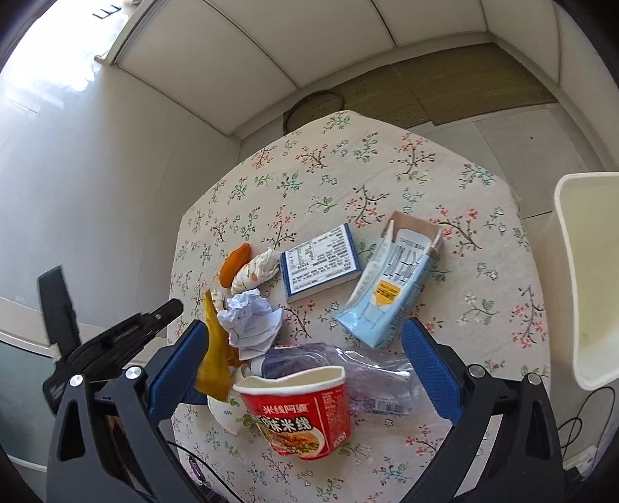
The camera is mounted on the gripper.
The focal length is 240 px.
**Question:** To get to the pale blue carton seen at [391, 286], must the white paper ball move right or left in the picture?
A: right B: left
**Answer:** A

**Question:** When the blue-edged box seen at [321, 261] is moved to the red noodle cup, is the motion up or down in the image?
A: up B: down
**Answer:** B

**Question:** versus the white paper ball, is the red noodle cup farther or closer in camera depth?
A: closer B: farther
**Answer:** A

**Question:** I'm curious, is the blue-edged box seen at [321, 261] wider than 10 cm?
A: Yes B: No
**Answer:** B

